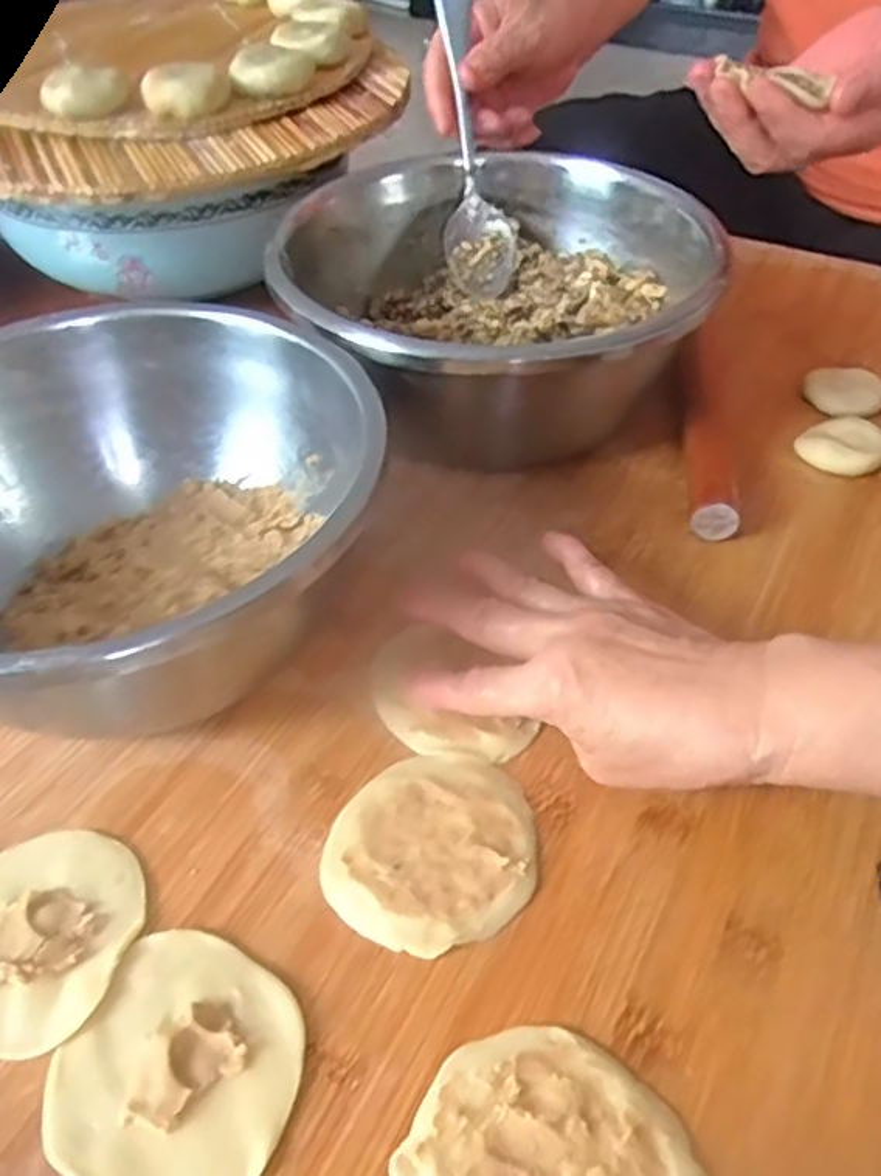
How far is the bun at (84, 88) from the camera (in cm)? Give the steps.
Edge pixels: (40, 88), (127, 97)
Real span ≈ 5.6 cm
Span in the image = √((127 - 40)² + (97 - 88)²) = 87 px
Focal length ≈ 870 px
Depth = focal length × real span / span in the image = 870 × 5.6 / 87 = 56.0 cm
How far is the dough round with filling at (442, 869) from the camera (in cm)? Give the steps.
Edge pixels: (319, 861), (538, 861)
Real span ≈ 8.4 cm
Span in the image = 538 - 319 = 219 px
Depth = focal length × real span / span in the image = 870 × 8.4 / 219 = 33.4 cm
